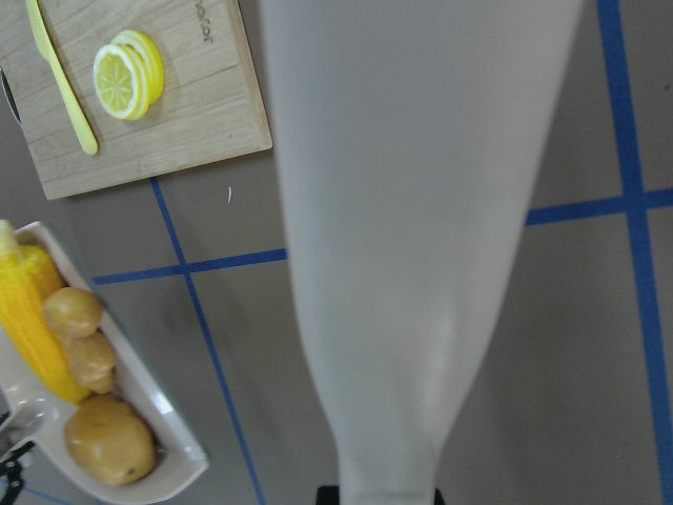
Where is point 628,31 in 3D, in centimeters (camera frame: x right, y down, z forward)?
(14.9, -11.3, 24.8)

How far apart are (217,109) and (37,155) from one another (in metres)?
0.288

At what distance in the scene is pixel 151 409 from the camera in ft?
1.226

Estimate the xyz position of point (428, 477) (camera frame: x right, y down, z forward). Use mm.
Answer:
(26, 66, 141)

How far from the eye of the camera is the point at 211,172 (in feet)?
1.407

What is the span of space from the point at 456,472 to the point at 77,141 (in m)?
0.482

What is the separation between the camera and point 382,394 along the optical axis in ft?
0.508

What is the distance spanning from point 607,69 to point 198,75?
0.294 m

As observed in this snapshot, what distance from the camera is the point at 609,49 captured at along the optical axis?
25.5 cm

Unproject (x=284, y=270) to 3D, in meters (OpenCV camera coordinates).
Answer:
(-0.046, 0.017, 0.419)

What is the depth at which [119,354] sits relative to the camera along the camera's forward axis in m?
0.356

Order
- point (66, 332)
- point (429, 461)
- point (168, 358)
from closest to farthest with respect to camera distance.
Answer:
1. point (429, 461)
2. point (66, 332)
3. point (168, 358)

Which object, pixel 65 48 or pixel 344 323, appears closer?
pixel 344 323

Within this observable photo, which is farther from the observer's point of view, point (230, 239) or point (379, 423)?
point (230, 239)

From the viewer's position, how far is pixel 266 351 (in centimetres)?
46.4

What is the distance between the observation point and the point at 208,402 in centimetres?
53.7

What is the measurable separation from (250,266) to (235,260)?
0.019 meters

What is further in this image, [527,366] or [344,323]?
[527,366]

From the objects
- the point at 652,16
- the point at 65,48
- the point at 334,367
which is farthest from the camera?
the point at 65,48

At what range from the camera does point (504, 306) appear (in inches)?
12.92

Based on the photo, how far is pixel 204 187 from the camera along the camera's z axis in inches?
17.31

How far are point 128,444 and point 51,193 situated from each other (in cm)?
33.4

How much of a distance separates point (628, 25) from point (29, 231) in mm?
386
